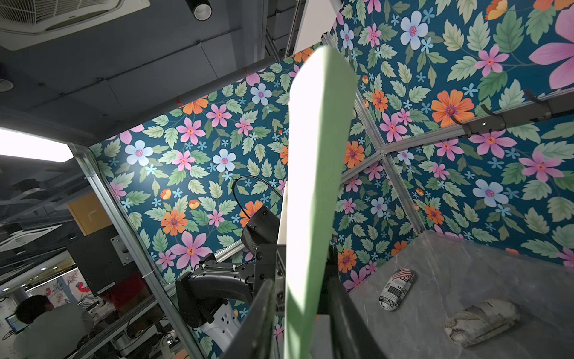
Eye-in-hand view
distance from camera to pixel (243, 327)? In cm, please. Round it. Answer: 7
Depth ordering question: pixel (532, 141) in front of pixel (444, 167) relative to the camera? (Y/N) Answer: Y
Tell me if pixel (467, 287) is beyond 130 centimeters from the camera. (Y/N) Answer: N
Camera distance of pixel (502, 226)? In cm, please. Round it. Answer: 62
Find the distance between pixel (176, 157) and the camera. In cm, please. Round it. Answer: 76
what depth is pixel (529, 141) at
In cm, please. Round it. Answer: 47
